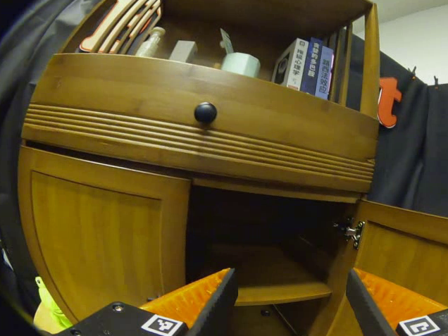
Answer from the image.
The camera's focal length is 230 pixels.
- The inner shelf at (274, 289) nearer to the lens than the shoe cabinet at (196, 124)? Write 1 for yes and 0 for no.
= 0
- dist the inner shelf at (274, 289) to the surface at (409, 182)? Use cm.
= 76.7
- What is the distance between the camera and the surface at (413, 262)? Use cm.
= 16.8
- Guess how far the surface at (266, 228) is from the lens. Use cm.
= 60.7
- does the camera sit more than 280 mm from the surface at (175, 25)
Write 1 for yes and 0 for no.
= 1
